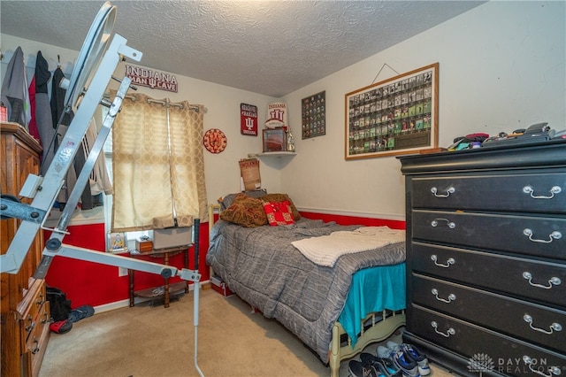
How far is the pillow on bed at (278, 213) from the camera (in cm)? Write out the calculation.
Opposite edges: (265, 212), (292, 213)
Actual size ~ 30.9 cm
Apparent size = sqrt((292 - 265)**2 + (213 - 212)**2) = 27 px
Focal length ~ 270 px
Distance = focal length * actual size / apparent size = 270 * 30.9 / 27 = 309.0 cm
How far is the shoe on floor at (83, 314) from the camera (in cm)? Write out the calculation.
Opposite edges: (68, 318), (94, 308)
Actual size ~ 25.0 cm
Apparent size = sqrt((94 - 68)**2 + (318 - 308)**2) = 28 px
Distance = focal length * actual size / apparent size = 270 * 25.0 / 28 = 241.1 cm
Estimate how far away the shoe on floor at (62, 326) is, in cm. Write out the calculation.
Opposite edges: (49, 329), (73, 325)
Actual size ~ 19.3 cm
Apparent size = sqrt((73 - 49)**2 + (329 - 325)**2) = 24 px
Distance = focal length * actual size / apparent size = 270 * 19.3 / 24 = 217.1 cm
